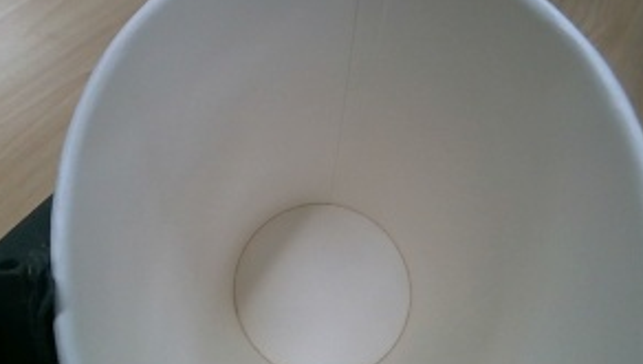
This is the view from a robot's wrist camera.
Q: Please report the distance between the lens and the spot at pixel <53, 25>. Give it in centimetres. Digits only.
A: 27.1
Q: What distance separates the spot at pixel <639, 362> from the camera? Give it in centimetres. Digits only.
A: 6.5
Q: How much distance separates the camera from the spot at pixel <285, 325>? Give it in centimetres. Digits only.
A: 14.2
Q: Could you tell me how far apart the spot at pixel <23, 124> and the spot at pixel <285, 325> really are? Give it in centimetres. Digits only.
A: 18.5
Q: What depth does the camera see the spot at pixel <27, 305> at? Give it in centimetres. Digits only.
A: 5.9
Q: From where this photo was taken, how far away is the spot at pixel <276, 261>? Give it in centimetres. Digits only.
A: 15.1
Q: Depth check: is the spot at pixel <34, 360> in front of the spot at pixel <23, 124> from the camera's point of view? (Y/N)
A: Y
